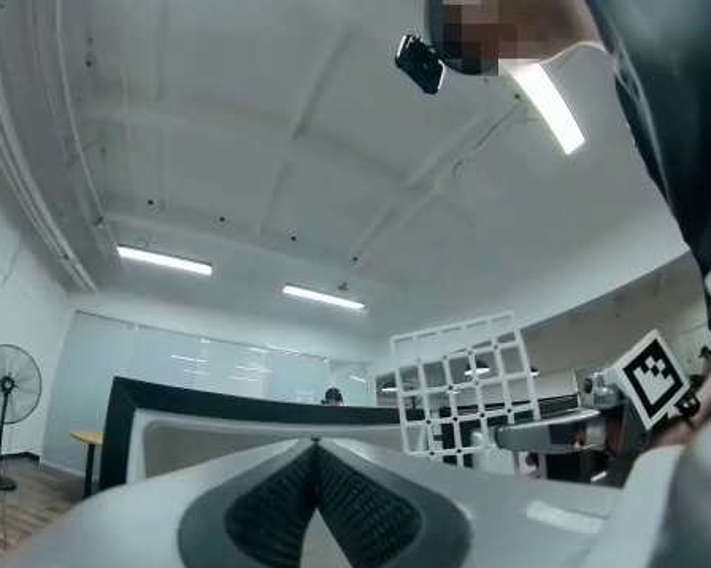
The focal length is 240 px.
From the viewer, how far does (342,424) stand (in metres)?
0.248

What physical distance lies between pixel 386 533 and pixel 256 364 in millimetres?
4340

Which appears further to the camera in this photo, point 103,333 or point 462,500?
point 103,333

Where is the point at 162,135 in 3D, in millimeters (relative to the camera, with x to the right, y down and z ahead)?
(-2111, -1834, 2091)

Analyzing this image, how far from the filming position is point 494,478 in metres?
0.059

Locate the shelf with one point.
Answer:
(467, 386)

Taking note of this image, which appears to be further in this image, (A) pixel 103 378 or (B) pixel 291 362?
(B) pixel 291 362

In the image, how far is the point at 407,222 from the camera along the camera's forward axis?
3583mm

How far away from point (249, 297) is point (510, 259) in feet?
15.185

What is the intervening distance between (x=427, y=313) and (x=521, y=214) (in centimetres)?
229.4

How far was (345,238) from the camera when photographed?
151.64 inches

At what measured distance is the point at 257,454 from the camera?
3.04 inches

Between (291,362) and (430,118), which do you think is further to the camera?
(291,362)

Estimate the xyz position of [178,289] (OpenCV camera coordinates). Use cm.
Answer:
(-319.9, -0.4, 368.5)

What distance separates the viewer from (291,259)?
400.4cm

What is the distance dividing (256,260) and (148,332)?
2.219 m

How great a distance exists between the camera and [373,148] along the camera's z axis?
105.53 inches

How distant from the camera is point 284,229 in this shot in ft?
11.756
